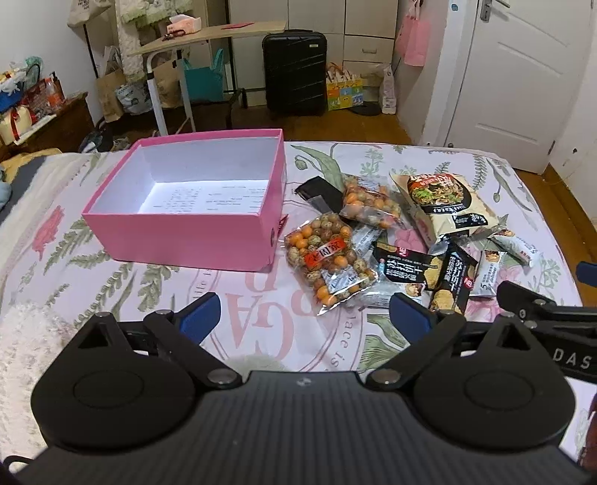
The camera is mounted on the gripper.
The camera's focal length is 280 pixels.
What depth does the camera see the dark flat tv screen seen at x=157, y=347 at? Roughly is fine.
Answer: Not in frame
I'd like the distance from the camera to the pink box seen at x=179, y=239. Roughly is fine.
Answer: 340 millimetres
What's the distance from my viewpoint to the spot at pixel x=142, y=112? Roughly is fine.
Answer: 1422 millimetres
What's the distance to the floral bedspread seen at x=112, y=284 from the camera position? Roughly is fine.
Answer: 368 millimetres
